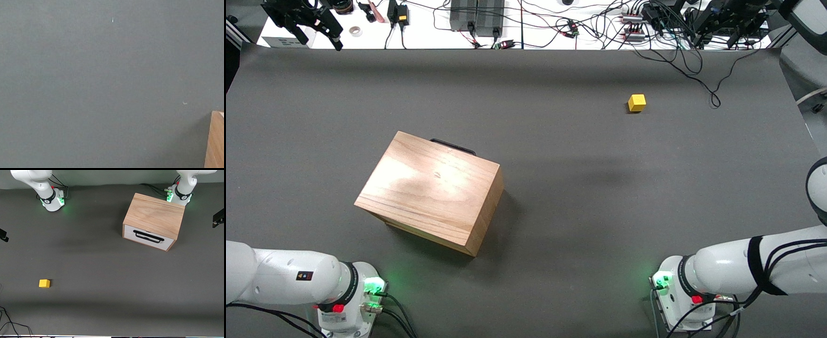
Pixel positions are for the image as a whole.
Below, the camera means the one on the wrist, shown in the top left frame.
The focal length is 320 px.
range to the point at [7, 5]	627 mm
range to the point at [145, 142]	620 mm
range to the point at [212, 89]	588 mm
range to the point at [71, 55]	621 mm
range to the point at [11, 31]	632 mm
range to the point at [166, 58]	595 mm
